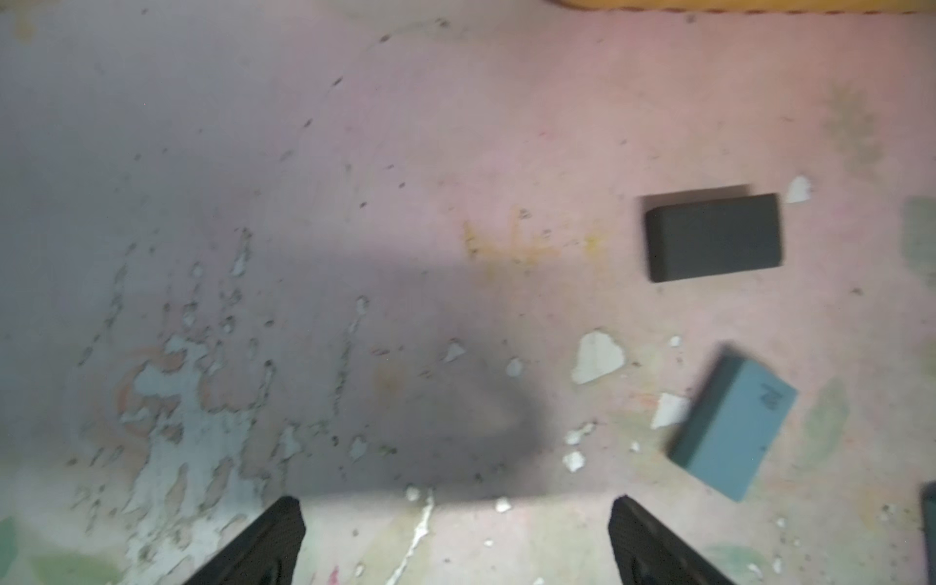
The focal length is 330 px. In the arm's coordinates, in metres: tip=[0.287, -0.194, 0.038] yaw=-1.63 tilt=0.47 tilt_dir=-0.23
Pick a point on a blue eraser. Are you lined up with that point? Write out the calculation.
Blue eraser: at (739, 413)
Where the gripper would land: (454, 454)
Error right in the image ≈ 0.100 m
Error up in the image ≈ 0.016 m
Image right, in the arm's axes = (cos(yaw), sin(yaw)) = (cos(-1.63), sin(-1.63)) = (-0.059, -0.998)
Image up, in the arm's axes = (-sin(yaw), cos(yaw)) = (0.998, -0.059)
Move = error right · image right + error up · image up = 0.100 · (-0.059, -0.998) + 0.016 · (0.998, -0.059) = (0.010, -0.101) m
New position = tip + move = (0.287, -0.194) + (0.010, -0.101) = (0.297, -0.295) m
Distance to move = √(0.010² + (-0.101)²) = 0.101 m
Lined up (within 0.02 m)? 0.101 ≥ 0.02, so no
